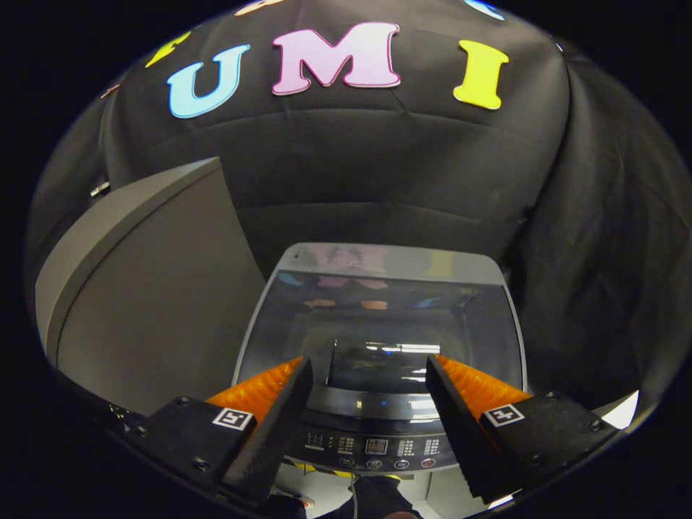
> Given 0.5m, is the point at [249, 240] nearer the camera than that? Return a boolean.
false
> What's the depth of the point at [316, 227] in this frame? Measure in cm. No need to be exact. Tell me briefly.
Relative to the camera, the point at [316, 227] sits at a depth of 80cm.
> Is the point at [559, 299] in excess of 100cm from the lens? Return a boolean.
false
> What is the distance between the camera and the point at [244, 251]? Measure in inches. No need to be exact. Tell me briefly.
The depth of the point at [244, 251] is 14in.
